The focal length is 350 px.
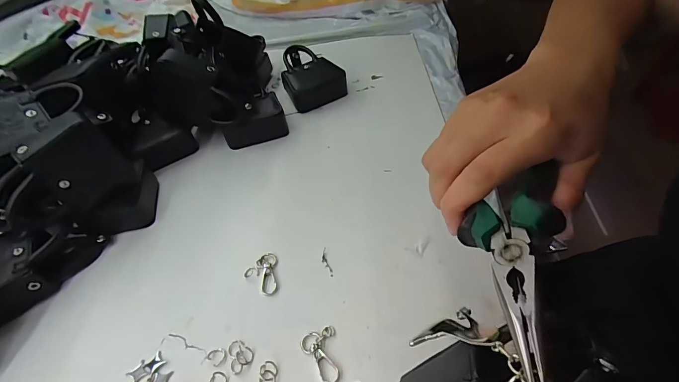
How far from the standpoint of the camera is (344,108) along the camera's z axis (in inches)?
19.29

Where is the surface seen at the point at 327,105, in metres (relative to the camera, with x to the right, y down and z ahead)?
(-0.016, -0.116, 0.478)

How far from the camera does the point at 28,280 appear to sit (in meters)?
0.30

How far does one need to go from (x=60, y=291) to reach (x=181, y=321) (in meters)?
0.12

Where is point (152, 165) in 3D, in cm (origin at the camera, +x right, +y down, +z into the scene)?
(-21.7, -3.0, 41.2)

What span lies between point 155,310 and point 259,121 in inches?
8.97

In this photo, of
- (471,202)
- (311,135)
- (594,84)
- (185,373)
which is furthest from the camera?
(311,135)

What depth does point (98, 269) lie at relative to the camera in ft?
1.10

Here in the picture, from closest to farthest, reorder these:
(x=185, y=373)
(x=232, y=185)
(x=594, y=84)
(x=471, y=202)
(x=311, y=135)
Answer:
(x=471, y=202)
(x=594, y=84)
(x=185, y=373)
(x=232, y=185)
(x=311, y=135)

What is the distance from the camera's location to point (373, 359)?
251 mm

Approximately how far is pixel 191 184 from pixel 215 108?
0.09 meters

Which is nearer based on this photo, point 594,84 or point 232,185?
point 594,84

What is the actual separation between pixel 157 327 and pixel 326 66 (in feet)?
1.18

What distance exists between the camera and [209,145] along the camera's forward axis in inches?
17.42

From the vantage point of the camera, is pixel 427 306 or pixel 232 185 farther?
pixel 232 185

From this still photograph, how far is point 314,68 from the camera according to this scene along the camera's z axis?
475 millimetres

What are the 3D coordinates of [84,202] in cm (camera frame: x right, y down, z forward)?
(-23.5, 1.0, 32.7)

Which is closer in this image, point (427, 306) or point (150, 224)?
point (427, 306)

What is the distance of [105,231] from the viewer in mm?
353

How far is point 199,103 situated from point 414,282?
1.014 ft

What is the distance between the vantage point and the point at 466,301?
270mm

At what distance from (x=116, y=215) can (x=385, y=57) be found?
1.579ft

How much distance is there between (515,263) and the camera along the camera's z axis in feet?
0.53
